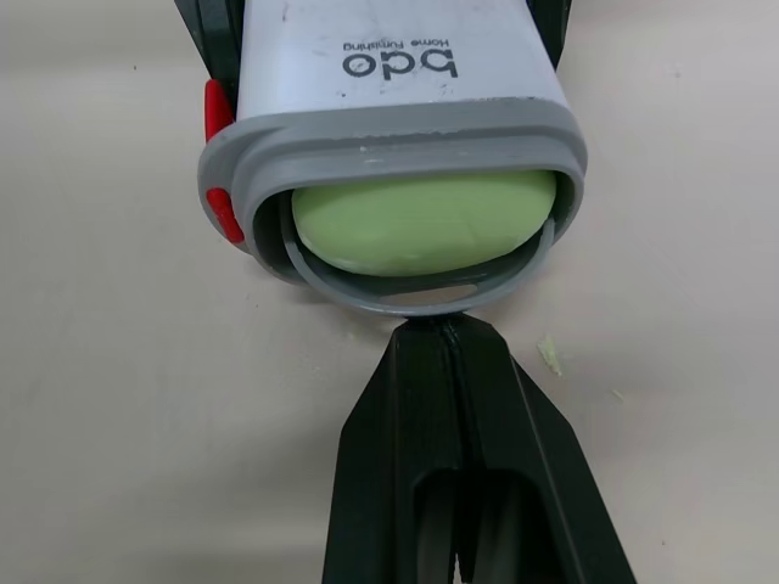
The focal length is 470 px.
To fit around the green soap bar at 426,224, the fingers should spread 1.7 cm.
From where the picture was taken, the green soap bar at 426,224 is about 8.2 cm away.
